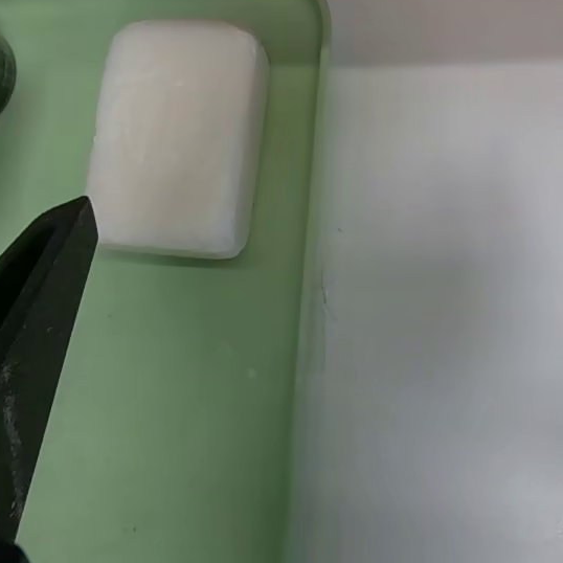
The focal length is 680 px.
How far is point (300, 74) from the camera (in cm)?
27.1
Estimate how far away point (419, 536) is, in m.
0.23
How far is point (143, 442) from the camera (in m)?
0.25
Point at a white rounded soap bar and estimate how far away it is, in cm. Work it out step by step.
Location: (177, 135)
Opposite edges: (162, 255), (192, 19)
Size in pixels = √((192 - 162)² + (255 - 19)²) = 238 px
Physical size ≈ 8.6 cm
Distance = focal length × physical size / size in pixels = 680 × 8.6 / 238 = 24.6 cm
